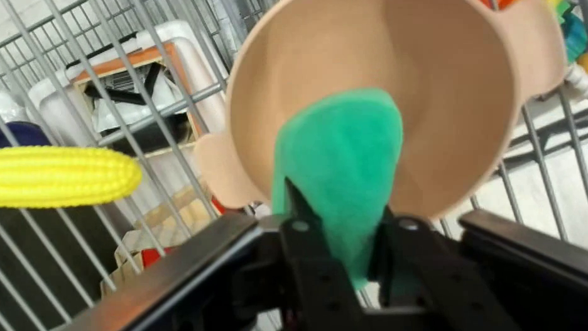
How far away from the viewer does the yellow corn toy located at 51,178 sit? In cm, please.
22.7cm
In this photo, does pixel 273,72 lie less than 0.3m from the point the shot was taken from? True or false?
True
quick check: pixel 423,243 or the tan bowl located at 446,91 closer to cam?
Pixel 423,243
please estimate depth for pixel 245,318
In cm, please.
12.2cm
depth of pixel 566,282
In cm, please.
11.1cm
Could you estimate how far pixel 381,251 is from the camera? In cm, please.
13.5cm
